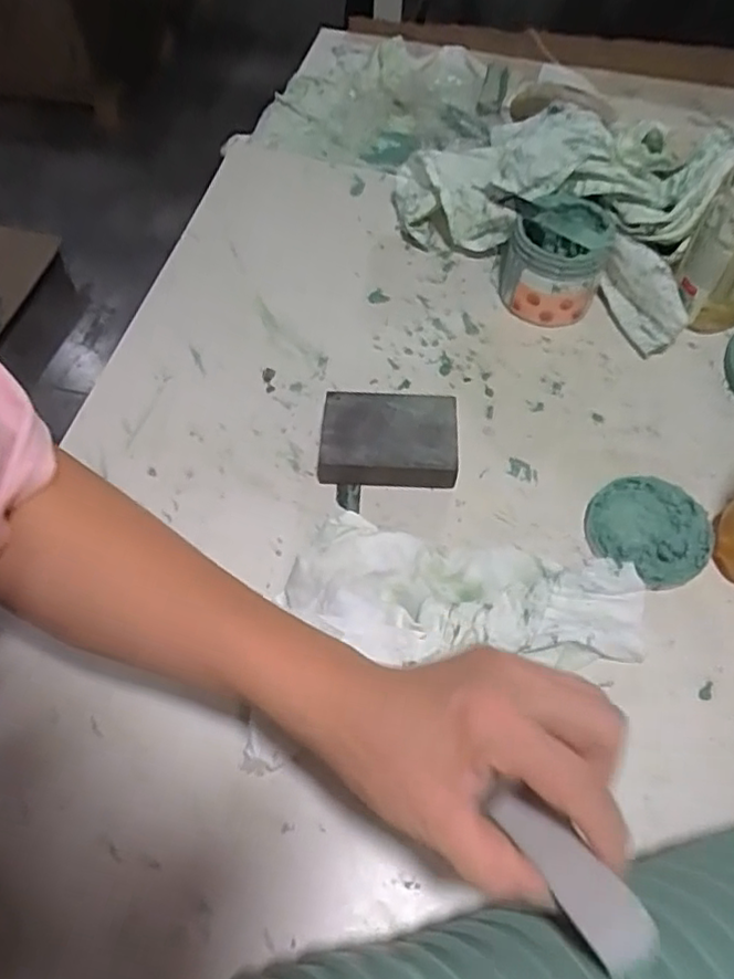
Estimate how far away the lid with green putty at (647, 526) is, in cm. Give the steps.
Endpoints: (584, 533), (713, 533)
Real size ≈ 8.9 cm
Size in pixels = 713 - 584 = 129 px
Focal length ≈ 700 px
Distance = focal length * real size / size in pixels = 700 * 8.9 / 129 = 48.3 cm
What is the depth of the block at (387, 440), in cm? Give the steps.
Endpoints: (320, 437), (457, 443)
Real size ≈ 10.2 cm
Size in pixels = sqrt((457 - 320)^2 + (443 - 437)^2) = 137 px
Distance = focal length * real size / size in pixels = 700 * 10.2 / 137 = 52.1 cm
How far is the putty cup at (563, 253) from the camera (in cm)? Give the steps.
Endpoints: (574, 197), (529, 323)
Real size ≈ 11.2 cm
Size in pixels = sqrt((574 - 529)^2 + (323 - 197)^2) = 134 px
Distance = focal length * real size / size in pixels = 700 * 11.2 / 134 = 58.5 cm
